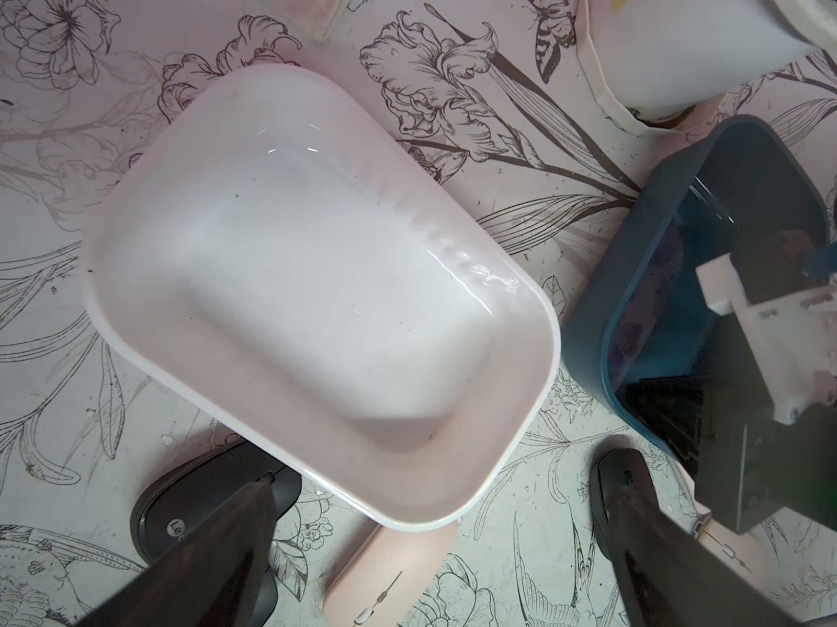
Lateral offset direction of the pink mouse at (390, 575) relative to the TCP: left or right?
left
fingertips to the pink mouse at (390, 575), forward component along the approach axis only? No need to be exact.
8cm
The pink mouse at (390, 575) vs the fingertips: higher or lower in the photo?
lower
